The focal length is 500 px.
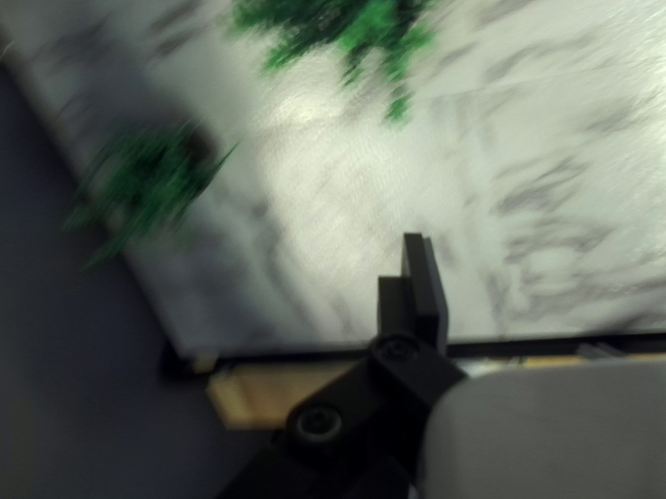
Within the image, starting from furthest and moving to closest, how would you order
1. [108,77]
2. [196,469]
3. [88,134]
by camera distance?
[196,469] → [88,134] → [108,77]

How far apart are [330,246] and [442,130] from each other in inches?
7.32

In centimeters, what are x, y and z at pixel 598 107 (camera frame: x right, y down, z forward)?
(23.9, -12.8, 43.9)

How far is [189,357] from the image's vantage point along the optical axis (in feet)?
2.428

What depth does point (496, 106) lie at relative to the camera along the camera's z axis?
458 mm

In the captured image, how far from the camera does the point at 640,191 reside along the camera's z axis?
47.0 cm

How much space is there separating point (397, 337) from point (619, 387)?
44 millimetres

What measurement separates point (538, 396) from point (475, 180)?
1.496 ft

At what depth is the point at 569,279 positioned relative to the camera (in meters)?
0.538

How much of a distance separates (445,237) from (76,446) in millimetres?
485

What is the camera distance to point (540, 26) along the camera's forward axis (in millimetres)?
416

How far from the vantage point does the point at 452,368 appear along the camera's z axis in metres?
0.095

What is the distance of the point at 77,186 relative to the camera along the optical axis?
613 millimetres

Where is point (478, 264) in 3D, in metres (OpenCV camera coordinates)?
(0.164, 0.017, 0.552)

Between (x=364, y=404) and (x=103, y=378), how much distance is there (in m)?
0.625

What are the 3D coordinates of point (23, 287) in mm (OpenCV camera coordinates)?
(-327, 41, 546)

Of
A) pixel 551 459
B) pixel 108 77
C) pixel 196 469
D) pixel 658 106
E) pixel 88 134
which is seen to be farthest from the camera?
pixel 196 469

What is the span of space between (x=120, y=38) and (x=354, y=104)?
23.5 cm

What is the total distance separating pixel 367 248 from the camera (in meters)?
0.572

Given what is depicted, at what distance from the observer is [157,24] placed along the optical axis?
0.483m

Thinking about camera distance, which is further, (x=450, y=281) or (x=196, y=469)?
(x=196, y=469)

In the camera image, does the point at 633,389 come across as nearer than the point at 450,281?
Yes

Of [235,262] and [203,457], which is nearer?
[235,262]
